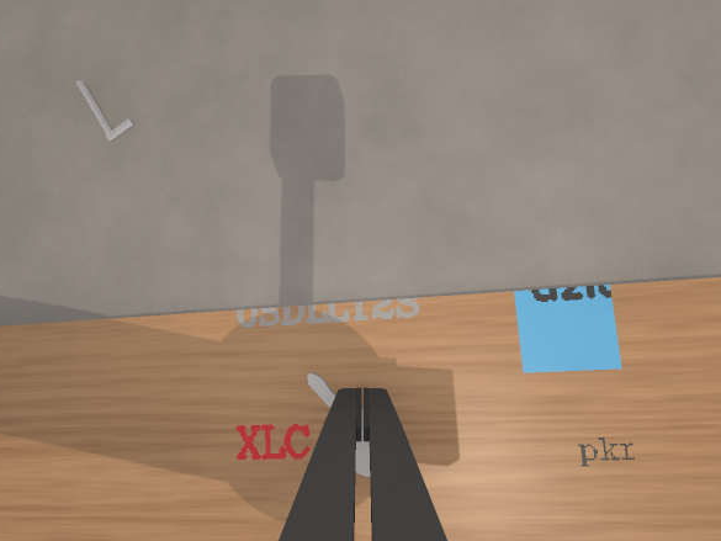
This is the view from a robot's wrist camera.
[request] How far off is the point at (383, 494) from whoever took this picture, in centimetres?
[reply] I'd estimate 9.2 centimetres.
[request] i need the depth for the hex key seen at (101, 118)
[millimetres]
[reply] About 168 millimetres.
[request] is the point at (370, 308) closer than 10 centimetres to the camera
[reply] No.
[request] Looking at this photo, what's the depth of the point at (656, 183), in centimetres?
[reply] About 14.0 centimetres.
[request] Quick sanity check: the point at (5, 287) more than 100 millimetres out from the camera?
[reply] Yes.
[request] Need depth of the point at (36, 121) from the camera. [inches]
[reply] Roughly 6.9 inches from the viewpoint.
